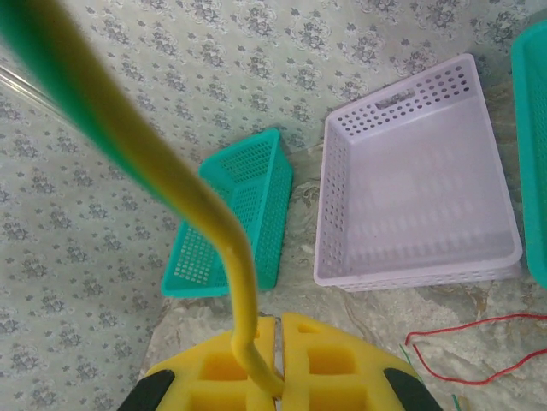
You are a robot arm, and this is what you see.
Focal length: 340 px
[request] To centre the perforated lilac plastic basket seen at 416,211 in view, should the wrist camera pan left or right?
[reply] right
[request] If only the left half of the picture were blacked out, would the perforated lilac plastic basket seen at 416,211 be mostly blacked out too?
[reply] no
